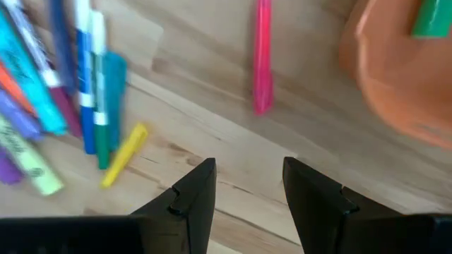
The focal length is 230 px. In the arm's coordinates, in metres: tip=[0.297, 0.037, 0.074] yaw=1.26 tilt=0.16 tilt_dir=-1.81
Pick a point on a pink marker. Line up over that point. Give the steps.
Pink marker: pixel (263, 92)
Where the gripper would land: (259, 113)
Error right in the picture ≈ 0.002 m
Error up in the picture ≈ 0.019 m
Picture right, in the arm's axes = (cos(yaw), sin(yaw)) = (cos(1.26), sin(1.26)) = (0.306, 0.952)
Picture up, in the arm's axes = (-sin(yaw), cos(yaw)) = (-0.952, 0.306)
Move = error right × picture right + error up × picture up = 0.002 × (0.306, 0.952) + 0.019 × (-0.952, 0.306) = (-0.017, 0.008) m
New position = tip + move = (0.297, 0.037) + (-0.017, 0.008) = (0.280, 0.045) m
Length of the move = √((-0.017)² + 0.008²) = 0.019 m
Lined up before moving (within 0.02 m)? 0.019 < 0.02, so yes
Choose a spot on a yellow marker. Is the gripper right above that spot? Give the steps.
Yellow marker: pixel (131, 145)
Where the gripper would land: (259, 113)
Error right in the picture ≈ -0.112 m
Error up in the picture ≈ -0.032 m
Picture right, in the arm's axes = (cos(yaw), sin(yaw)) = (cos(1.26), sin(1.26)) = (0.306, 0.952)
Picture up, in the arm's axes = (-sin(yaw), cos(yaw)) = (-0.952, 0.306)
Move = error right × picture right + error up × picture up = -0.112 × (0.306, 0.952) + (-0.032) × (-0.952, 0.306) = (-0.004, -0.116) m
New position = tip + move = (0.297, 0.037) + (-0.004, -0.116) = (0.293, -0.079) m
Length of the move = √((-0.004)² + (-0.116)²) = 0.116 m
Lined up (within 0.02 m)? 0.116 ≥ 0.02, so no
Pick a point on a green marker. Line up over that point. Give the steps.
Green marker: pixel (29, 161)
Where the gripper would land: (259, 113)
Error right in the picture ≈ -0.212 m
Error up in the picture ≈ -0.049 m
Picture right, in the arm's axes = (cos(yaw), sin(yaw)) = (cos(1.26), sin(1.26)) = (0.306, 0.952)
Picture up, in the arm's axes = (-sin(yaw), cos(yaw)) = (-0.952, 0.306)
Move = error right × picture right + error up × picture up = -0.212 × (0.306, 0.952) + (-0.049) × (-0.952, 0.306) = (-0.018, -0.217) m
New position = tip + move = (0.297, 0.037) + (-0.018, -0.217) = (0.279, -0.180) m
Length of the move = √((-0.018)² + (-0.217)²) = 0.218 m
Lined up before moving (within 0.02 m)? 0.218 ≥ 0.02, so no
